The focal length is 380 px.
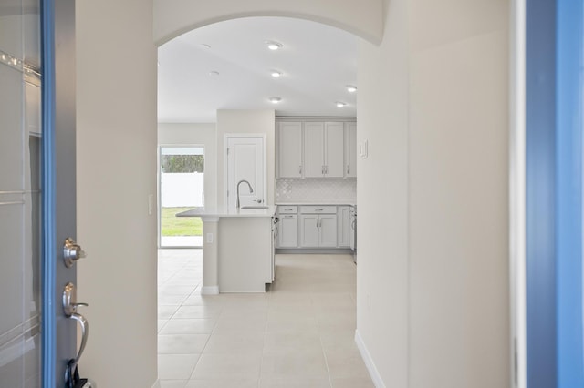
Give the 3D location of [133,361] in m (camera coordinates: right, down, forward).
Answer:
(-0.80, 0.84, 1.91)

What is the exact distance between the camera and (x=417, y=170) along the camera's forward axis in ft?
5.75

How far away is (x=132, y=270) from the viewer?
6.22 ft

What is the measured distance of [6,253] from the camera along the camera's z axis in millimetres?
841

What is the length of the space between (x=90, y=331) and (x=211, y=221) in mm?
2982

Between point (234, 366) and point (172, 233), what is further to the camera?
point (172, 233)

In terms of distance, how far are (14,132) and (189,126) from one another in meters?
7.26

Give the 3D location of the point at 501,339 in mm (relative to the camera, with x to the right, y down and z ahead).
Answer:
(946, 657, 1715)

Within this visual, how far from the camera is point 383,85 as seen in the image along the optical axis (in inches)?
88.2

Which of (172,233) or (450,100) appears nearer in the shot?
(450,100)

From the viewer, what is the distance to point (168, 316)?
12.2 ft

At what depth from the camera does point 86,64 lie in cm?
143

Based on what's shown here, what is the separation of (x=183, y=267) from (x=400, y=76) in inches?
200

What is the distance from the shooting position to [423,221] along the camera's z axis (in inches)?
68.9

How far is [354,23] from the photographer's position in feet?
7.48

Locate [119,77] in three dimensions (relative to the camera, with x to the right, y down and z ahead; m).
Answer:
(-0.78, -0.52, 1.70)

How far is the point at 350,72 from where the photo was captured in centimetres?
471

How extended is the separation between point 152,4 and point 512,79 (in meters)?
2.09

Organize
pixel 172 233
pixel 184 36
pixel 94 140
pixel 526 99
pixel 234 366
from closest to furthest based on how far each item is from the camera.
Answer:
pixel 526 99, pixel 94 140, pixel 234 366, pixel 184 36, pixel 172 233

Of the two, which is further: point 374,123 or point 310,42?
point 310,42

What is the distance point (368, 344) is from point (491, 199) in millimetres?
1457

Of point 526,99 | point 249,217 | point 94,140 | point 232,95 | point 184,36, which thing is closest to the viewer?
point 526,99

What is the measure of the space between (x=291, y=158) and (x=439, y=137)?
5.64 m
